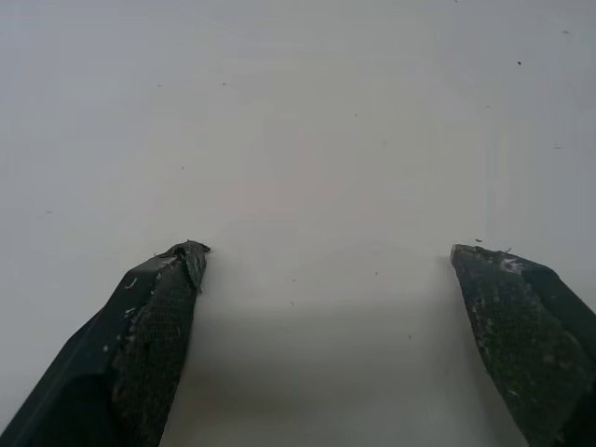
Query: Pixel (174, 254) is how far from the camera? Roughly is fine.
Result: It's roughly 0.09 meters from the lens.
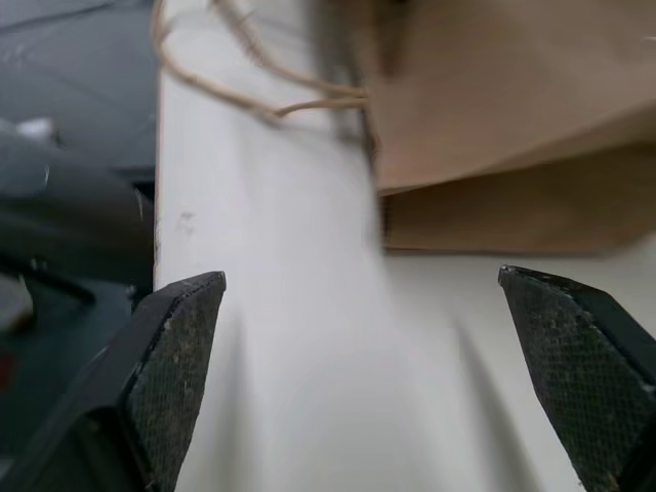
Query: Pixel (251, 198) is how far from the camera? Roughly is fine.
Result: It's roughly 0.16 meters from the lens.
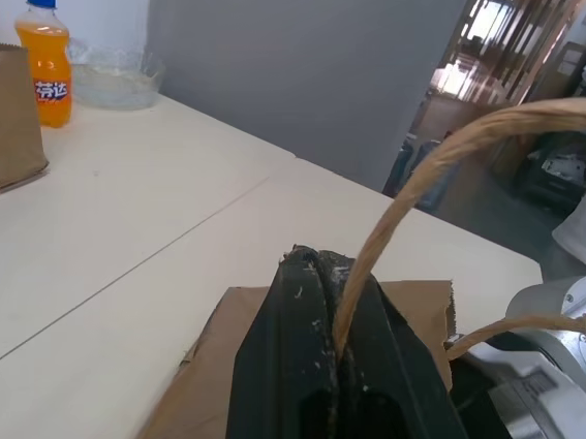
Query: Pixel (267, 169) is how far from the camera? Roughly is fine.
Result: It's roughly 0.61 meters from the lens.
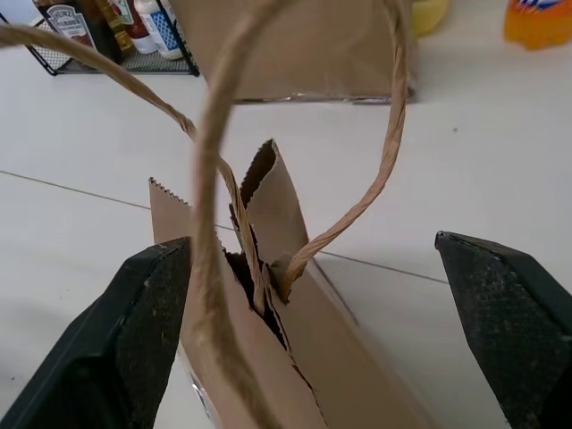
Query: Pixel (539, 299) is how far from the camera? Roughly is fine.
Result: It's roughly 0.06 meters from the lens.
